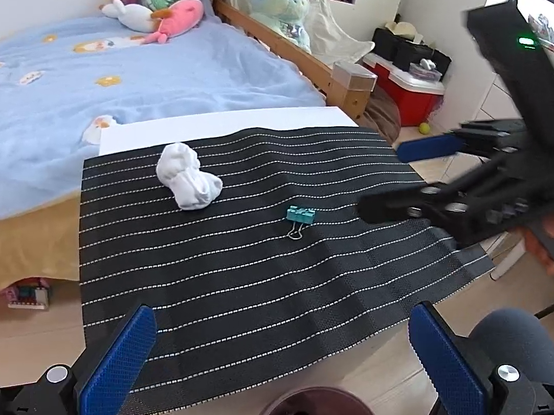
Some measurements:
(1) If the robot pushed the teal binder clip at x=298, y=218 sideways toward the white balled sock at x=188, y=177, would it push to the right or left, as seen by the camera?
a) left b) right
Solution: a)
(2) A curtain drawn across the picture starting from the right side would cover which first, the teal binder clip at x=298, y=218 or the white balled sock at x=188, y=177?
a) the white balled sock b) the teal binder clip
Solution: b)
